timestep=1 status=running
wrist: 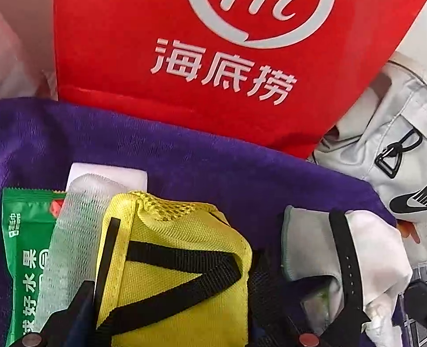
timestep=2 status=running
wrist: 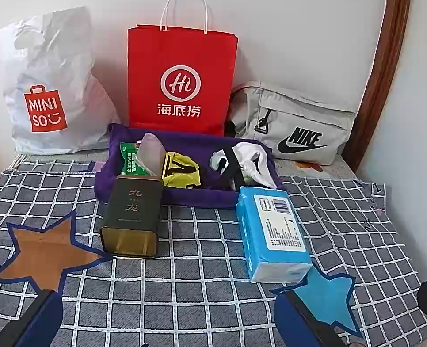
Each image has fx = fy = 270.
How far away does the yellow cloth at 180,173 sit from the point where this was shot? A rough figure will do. 49 cm.
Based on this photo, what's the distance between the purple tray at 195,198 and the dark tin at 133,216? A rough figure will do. 14 cm.
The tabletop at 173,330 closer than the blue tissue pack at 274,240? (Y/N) Y.
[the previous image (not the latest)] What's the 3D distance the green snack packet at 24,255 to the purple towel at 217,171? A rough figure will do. 15 cm.
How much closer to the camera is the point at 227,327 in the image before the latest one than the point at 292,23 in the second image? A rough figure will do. 54 cm.
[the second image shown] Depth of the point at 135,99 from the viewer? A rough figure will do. 57 cm.
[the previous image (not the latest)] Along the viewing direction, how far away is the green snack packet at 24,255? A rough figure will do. 11 cm.
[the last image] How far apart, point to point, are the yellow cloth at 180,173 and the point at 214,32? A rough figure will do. 36 cm.
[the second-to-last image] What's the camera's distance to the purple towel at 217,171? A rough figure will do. 22 cm.
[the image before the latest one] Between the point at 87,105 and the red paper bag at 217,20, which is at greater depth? The point at 87,105.
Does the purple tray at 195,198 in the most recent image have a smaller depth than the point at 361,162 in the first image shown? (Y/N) N.
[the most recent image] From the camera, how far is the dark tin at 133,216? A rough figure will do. 36 cm.
